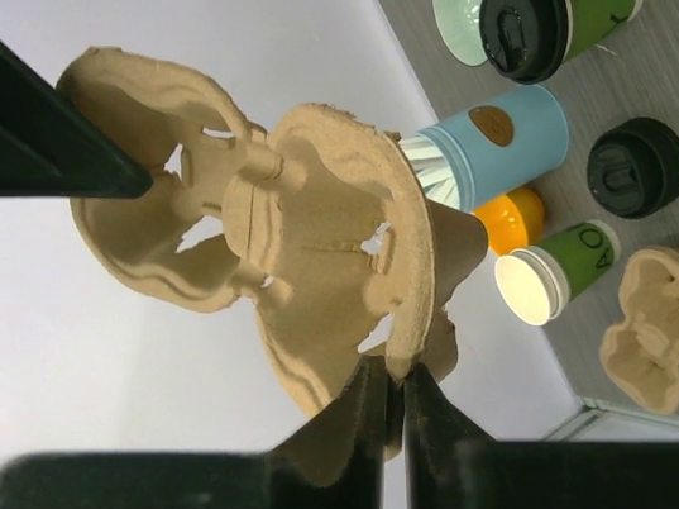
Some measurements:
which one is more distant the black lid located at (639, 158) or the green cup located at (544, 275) The green cup.
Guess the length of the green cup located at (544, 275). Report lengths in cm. 14 cm.
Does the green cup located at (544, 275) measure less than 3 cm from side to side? Nope.
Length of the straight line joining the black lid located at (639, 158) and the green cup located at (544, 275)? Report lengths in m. 0.14 m.
